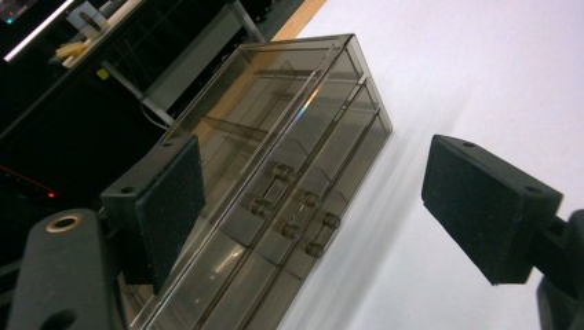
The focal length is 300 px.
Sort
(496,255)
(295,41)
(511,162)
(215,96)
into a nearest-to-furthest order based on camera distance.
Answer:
(496,255) < (511,162) < (295,41) < (215,96)

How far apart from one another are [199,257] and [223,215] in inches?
1.02

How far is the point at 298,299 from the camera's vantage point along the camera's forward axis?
22.9cm

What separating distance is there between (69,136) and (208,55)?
0.812 metres

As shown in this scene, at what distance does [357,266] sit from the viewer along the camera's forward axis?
22.1 centimetres

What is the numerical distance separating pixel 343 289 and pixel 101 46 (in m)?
1.013

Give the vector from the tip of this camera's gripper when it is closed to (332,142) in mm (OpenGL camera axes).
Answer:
(20, 19, -107)

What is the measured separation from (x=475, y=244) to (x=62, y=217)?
0.105 m

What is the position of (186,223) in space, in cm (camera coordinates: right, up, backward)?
(-3.3, -1.8, -9.3)

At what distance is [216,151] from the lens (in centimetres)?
29.7

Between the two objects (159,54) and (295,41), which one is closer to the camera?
(295,41)

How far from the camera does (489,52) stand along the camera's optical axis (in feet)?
0.886

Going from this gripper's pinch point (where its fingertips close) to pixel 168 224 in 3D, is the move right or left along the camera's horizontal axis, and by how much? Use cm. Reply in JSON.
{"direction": "left", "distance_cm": 4.3}

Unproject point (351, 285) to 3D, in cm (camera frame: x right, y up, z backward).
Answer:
(4.3, -8.6, -21.4)

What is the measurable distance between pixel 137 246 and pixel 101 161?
1569 millimetres

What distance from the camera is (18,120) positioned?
773 millimetres

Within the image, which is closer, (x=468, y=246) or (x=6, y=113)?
(x=468, y=246)

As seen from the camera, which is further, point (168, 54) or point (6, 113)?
point (168, 54)

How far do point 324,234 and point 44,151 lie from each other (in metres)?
1.460

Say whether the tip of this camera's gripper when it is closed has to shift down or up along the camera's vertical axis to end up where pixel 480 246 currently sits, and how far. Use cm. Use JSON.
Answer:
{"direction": "down", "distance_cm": 2.1}

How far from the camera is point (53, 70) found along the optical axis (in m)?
1.062

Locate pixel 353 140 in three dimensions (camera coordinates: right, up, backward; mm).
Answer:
(48, 19, -236)

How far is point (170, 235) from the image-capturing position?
82mm

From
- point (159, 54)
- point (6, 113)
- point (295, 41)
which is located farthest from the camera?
point (159, 54)

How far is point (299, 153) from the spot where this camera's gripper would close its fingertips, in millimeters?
87

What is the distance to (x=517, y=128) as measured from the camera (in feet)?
0.717

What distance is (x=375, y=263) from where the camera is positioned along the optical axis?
21.5cm
